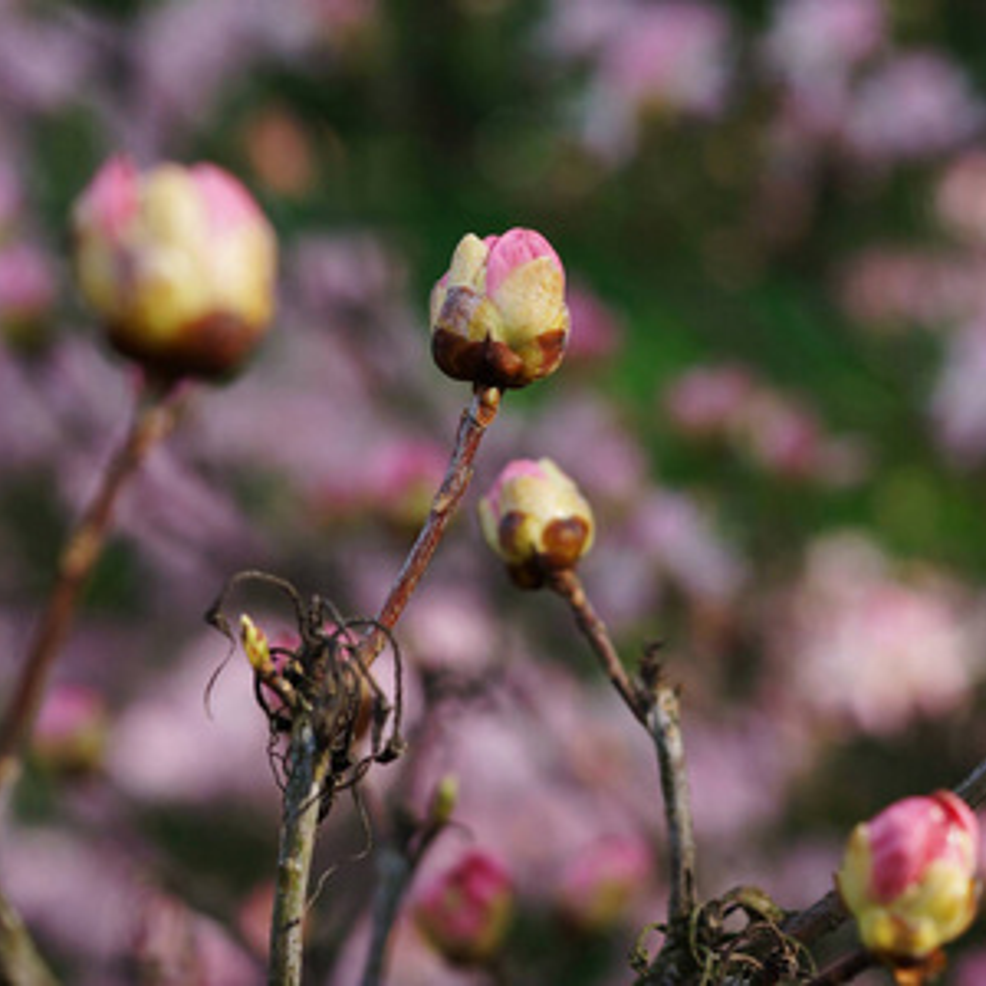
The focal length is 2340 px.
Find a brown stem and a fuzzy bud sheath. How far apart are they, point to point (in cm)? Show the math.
Brown stem: at (73, 586), depth ≈ 19.1 cm
Fuzzy bud sheath: at (175, 267), depth ≈ 18.1 cm
Gap in the image plane ≈ 2.7 cm
Depth gap = 19.1 − 18.1 = 1.0 cm
Distance = √(gap in the image plane² + depth gap²) = √(2.7² + 1.0²) = 2.9 cm
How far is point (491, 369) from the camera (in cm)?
18.2
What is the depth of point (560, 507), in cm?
19.3
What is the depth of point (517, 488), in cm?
19.4
